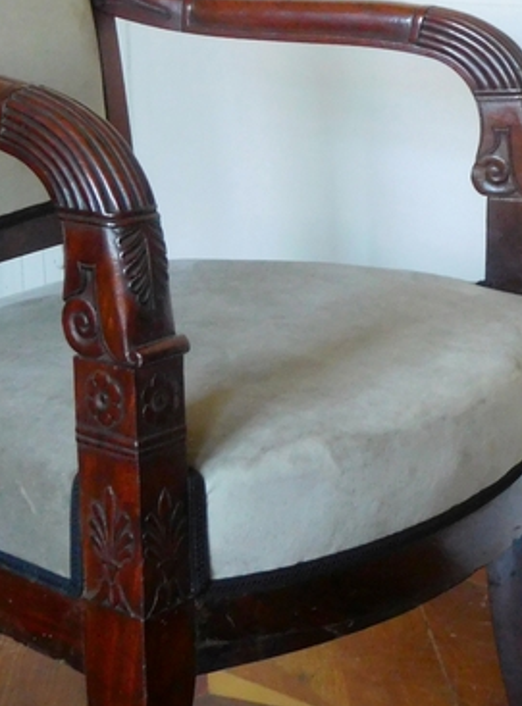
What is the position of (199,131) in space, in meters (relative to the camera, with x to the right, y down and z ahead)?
(-0.08, -0.29, 2.08)

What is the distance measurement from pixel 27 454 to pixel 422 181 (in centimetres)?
99

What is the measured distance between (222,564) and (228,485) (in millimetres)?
54

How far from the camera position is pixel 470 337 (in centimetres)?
117

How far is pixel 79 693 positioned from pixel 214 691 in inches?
5.4

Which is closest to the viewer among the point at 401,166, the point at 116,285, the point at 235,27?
the point at 116,285

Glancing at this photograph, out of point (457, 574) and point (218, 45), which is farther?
point (218, 45)

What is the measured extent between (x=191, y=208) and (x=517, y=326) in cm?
98

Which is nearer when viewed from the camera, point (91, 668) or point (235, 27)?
point (91, 668)

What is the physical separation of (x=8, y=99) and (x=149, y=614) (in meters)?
0.33

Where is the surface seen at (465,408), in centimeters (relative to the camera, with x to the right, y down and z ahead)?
(14, 4, 109)

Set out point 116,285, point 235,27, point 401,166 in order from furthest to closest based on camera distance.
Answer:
point 401,166 > point 235,27 > point 116,285

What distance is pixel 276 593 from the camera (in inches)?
39.9

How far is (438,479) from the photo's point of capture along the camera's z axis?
3.54ft

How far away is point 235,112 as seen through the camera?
2043 millimetres

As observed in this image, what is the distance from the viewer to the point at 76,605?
1.01 m

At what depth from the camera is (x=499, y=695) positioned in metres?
1.60

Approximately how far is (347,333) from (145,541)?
0.28 meters

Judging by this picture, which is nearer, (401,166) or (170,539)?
(170,539)

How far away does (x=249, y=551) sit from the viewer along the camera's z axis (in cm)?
99

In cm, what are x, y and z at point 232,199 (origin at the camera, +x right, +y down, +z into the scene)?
(-4, -20, 207)

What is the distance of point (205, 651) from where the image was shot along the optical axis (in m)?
1.01

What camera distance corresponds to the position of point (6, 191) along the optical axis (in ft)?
4.36
